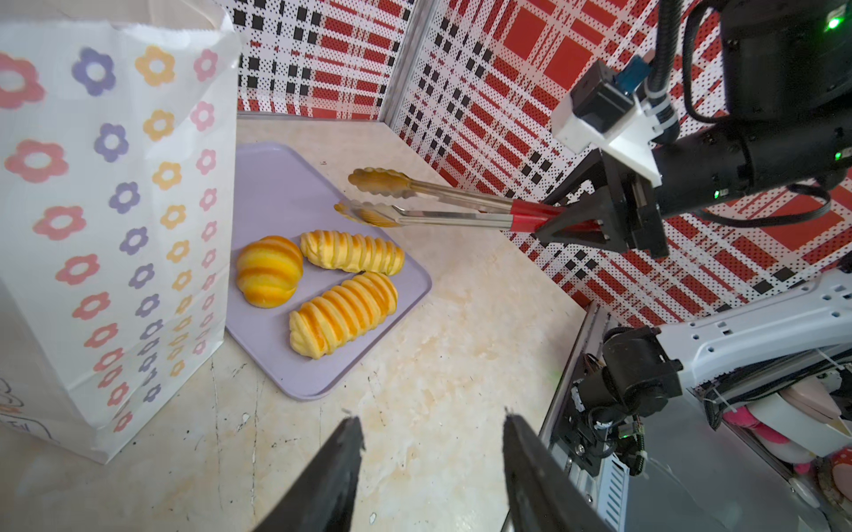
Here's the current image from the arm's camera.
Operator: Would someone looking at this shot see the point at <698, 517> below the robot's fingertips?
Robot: Yes.
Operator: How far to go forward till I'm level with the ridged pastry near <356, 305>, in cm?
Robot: The ridged pastry near <356, 305> is 23.2 cm ahead.
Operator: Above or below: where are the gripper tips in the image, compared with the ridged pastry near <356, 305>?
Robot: The gripper tips appear below the ridged pastry near <356, 305> in the image.
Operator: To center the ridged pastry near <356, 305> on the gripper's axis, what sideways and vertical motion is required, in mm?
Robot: You'd move 85 mm left and 111 mm down.
